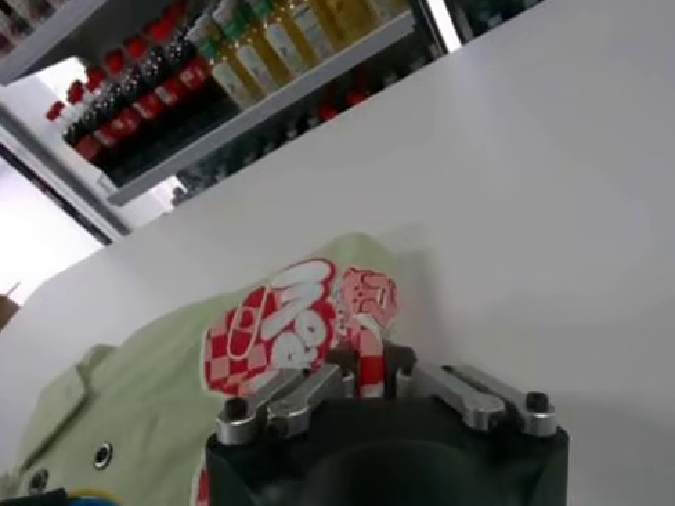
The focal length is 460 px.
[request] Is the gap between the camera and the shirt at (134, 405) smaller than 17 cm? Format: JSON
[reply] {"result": false}
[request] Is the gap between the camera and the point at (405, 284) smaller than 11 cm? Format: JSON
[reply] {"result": false}
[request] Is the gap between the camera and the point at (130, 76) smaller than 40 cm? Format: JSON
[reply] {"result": false}
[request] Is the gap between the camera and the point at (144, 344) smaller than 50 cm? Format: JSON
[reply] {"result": true}
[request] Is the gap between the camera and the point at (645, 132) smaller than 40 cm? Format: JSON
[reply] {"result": true}
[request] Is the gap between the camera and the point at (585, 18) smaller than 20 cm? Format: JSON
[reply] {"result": false}
